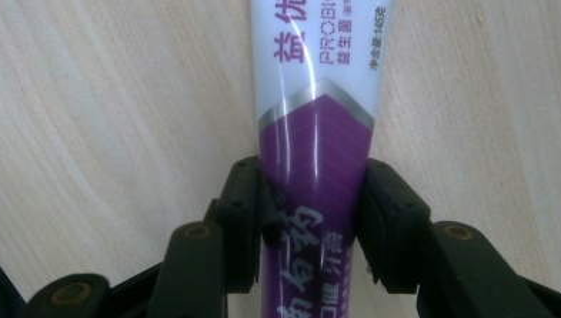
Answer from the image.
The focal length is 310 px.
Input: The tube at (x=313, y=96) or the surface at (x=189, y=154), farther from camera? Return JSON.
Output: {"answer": "surface at (x=189, y=154)"}
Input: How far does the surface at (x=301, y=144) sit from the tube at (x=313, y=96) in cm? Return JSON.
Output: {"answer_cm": 1.2}
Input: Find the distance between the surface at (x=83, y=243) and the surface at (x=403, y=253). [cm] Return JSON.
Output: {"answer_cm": 11.1}
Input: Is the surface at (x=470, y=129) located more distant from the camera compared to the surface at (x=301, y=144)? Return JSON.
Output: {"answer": true}
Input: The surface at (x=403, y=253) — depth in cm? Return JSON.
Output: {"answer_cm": 7.1}
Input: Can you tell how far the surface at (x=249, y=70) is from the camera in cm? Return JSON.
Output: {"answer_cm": 10.1}
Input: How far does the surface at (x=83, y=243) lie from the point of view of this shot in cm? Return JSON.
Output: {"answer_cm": 11.5}
